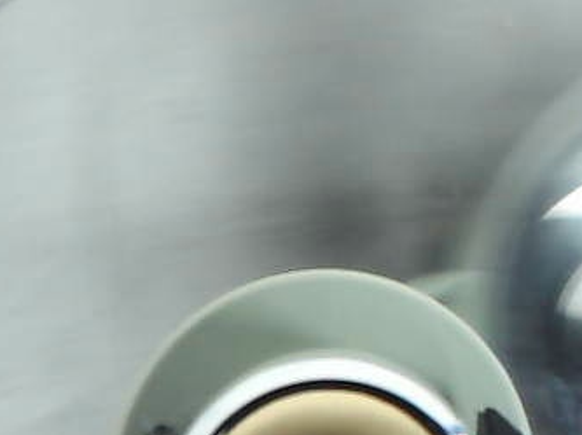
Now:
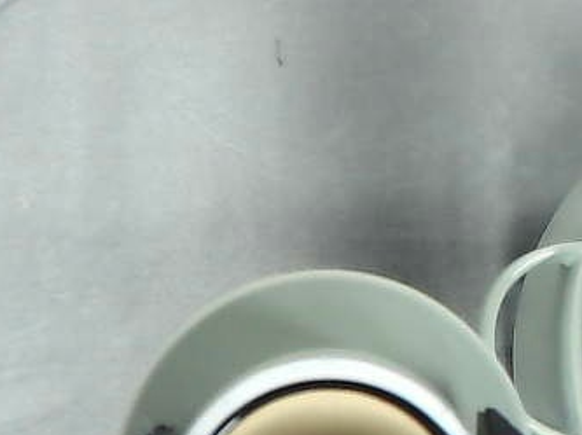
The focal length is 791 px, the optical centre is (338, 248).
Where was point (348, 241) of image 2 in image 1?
hidden
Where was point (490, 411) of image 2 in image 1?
on the gripper
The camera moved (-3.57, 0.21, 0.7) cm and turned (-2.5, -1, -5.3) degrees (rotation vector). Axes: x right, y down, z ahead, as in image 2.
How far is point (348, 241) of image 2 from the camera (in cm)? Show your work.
Match in image 1: hidden, so can't triangulate
Estimated depth: about 41.6 cm
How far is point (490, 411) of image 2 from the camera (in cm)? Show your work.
Match in image 1: it moves with the camera, so can't triangulate
Estimated depth: about 10.8 cm
